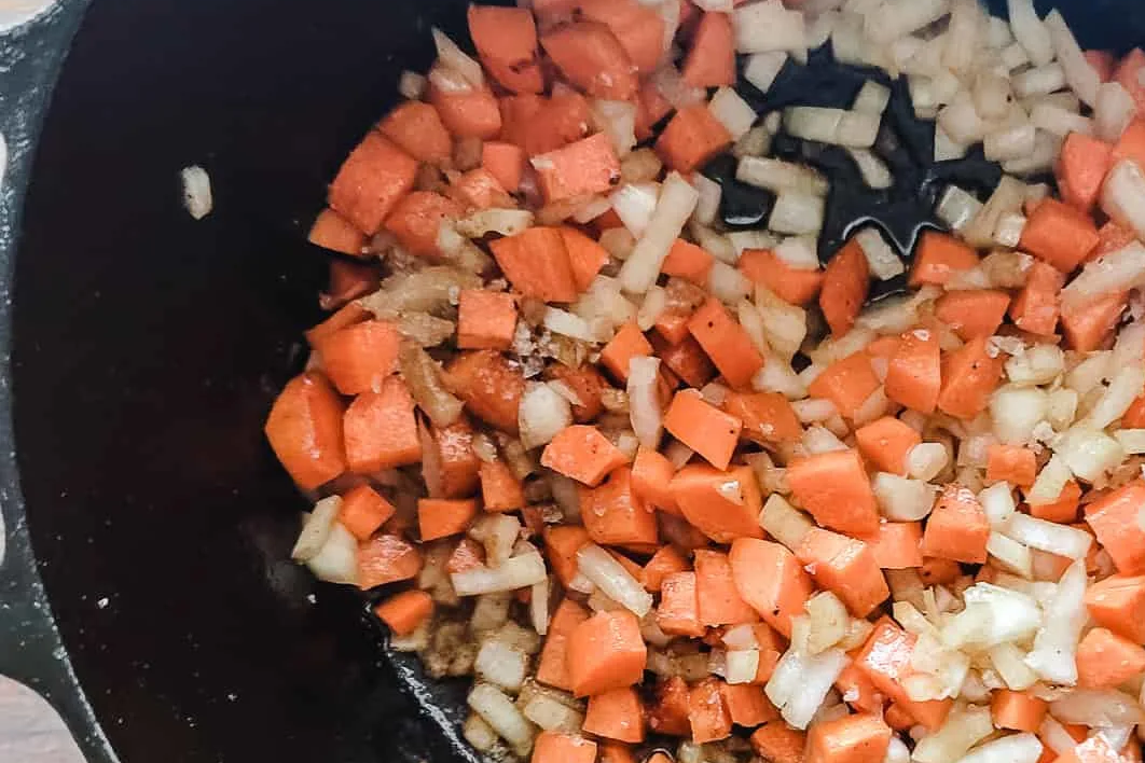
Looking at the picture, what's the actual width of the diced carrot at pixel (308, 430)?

About 0.5 in, judging by the image.

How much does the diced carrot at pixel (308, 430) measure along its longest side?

Looks like 0.7 in.

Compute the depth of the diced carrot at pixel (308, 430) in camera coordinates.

It's roughly 12.5 in from the lens.

